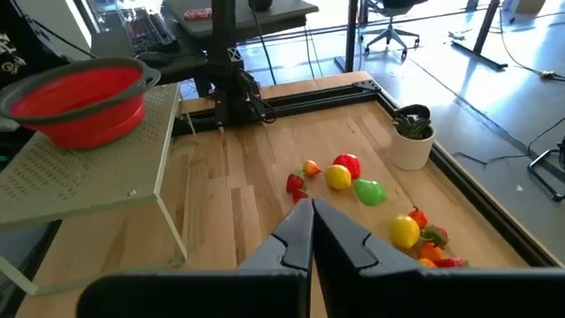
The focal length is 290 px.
The green pear is at a depth of 505 mm.
The green pear is roughly 50 mm across.
